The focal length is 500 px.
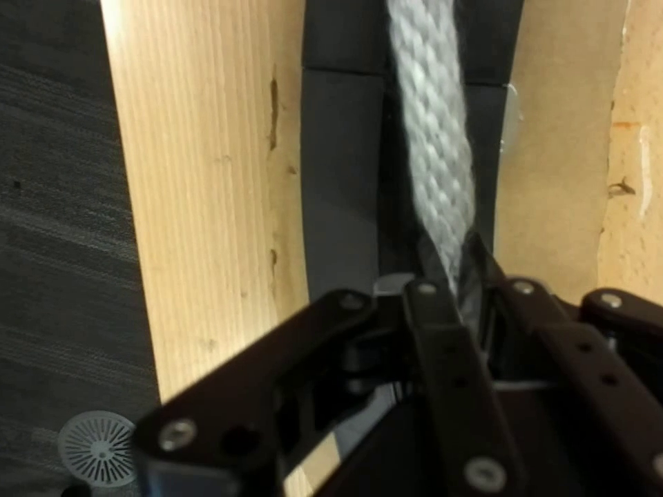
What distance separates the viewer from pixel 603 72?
16.5 centimetres

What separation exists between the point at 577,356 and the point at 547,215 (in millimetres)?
97

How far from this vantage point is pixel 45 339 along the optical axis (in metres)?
1.275

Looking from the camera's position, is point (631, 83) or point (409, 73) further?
point (631, 83)

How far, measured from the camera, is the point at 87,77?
1.087 m

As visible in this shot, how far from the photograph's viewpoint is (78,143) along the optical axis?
1129 millimetres

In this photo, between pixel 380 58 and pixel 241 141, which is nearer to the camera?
pixel 380 58

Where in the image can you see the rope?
[431, 103]

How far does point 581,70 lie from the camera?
165 mm

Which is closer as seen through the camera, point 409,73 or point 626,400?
point 626,400

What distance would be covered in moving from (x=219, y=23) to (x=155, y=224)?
9.6 centimetres

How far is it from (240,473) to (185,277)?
18.3 cm

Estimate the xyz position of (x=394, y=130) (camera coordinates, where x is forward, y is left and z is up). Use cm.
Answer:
(15.5, -1.9, 3.7)

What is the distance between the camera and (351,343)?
4.64 inches

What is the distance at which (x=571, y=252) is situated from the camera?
18.2 centimetres

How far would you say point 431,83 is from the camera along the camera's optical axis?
0.144m

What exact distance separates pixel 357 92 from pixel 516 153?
0.204 ft

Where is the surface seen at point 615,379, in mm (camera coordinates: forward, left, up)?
(87, -50, -23)
